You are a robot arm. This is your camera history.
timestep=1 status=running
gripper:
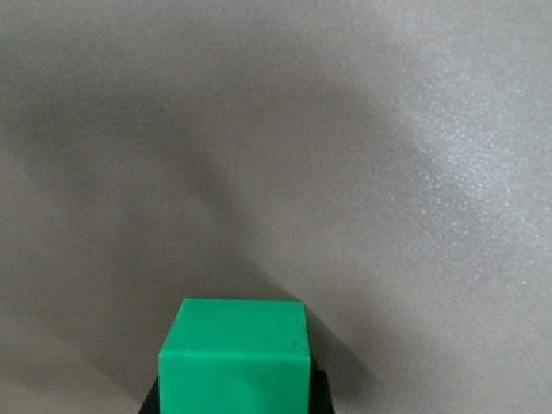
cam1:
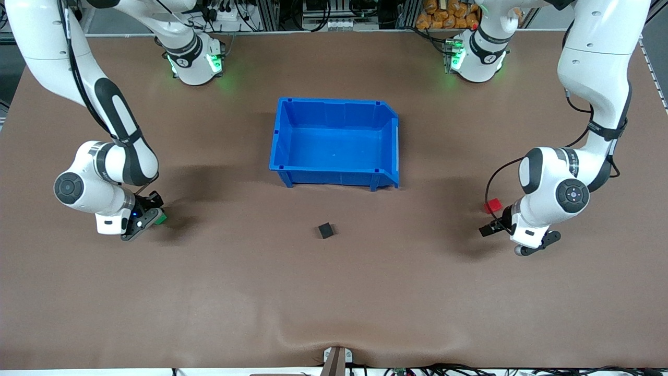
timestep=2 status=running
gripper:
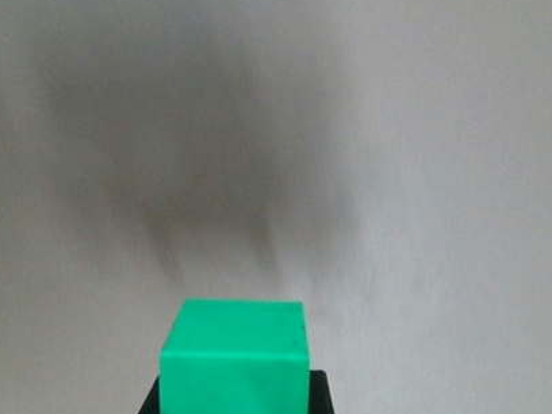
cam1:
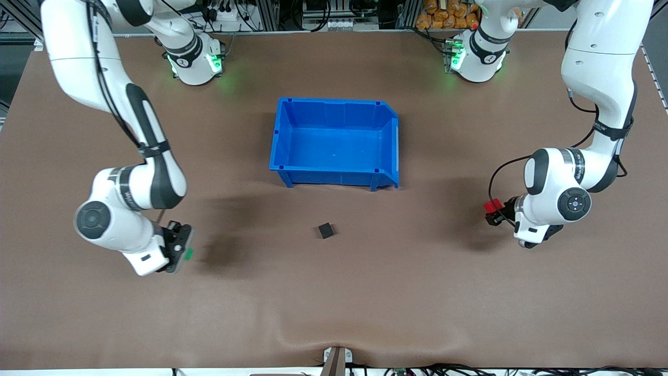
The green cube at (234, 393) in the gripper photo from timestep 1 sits 4.7 in from the camera.
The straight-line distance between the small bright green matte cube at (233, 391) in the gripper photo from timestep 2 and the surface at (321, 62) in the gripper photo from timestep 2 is 5.8 in.
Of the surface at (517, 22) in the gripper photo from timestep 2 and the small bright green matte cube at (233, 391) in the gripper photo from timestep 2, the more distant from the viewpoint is the surface at (517, 22) in the gripper photo from timestep 2.
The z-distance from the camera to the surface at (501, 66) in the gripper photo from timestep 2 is 8.6 in.
